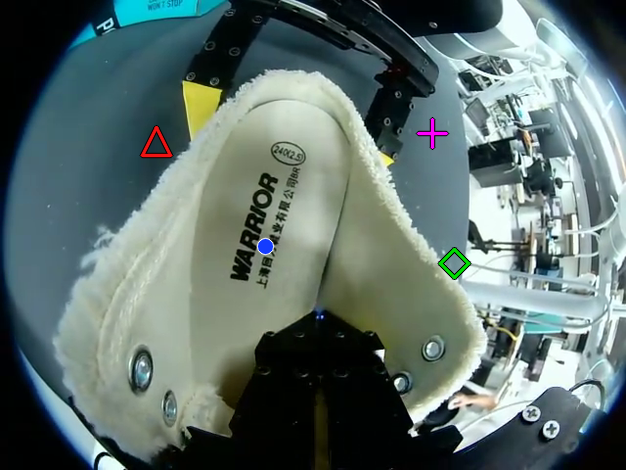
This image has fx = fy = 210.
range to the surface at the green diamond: 19.2 centimeters
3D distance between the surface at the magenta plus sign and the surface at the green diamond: 14.6 centimeters
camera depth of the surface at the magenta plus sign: 18.2 centimeters
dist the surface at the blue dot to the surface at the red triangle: 9.6 centimeters
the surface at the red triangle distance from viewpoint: 8.3 centimeters
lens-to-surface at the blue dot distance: 8.8 centimeters
